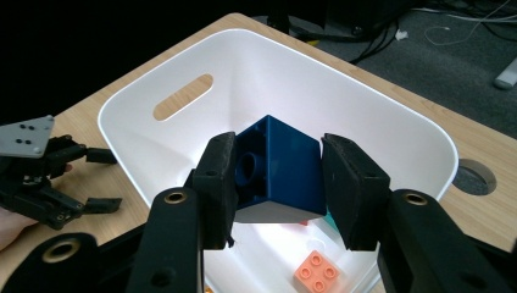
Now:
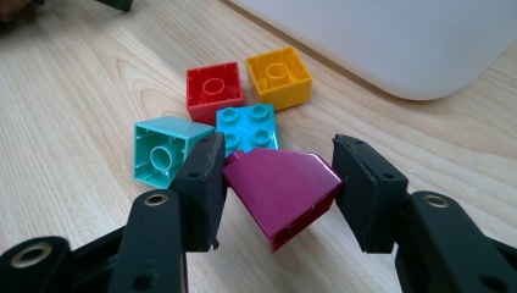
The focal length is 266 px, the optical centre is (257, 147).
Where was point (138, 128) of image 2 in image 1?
out of view
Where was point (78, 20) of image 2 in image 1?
[83, 217]
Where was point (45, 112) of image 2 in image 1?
out of view
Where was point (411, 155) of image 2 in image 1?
out of view
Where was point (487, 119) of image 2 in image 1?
out of view
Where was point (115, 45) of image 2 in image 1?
hidden
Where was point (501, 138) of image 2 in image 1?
out of view
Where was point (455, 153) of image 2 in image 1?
out of view
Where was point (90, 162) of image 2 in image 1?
out of view
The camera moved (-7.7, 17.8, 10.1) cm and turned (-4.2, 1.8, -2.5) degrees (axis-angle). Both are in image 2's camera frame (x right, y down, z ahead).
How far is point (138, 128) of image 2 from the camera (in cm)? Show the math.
Match in image 1: out of view, so can't triangulate
Depth ≈ 13.4 cm
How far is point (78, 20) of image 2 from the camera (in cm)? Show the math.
Match in image 1: (83, 217)
Lens distortion: small
Corrected for the turn = (83, 217) rotated by (4.2, -1.8, 2.5) degrees = (71, 190)
Shift in y = 190 - 20 = 170 px
Pixels from centre = 190 - 147 = 43 px
Depth = (focal length · move down - pixels from centre · move ahead) / shift = (266 · 17.8 - 43 · 10.1) / 170 = (4734.8 - 434.3) / 170 = 4300.5 / 170 = 25.3 cm
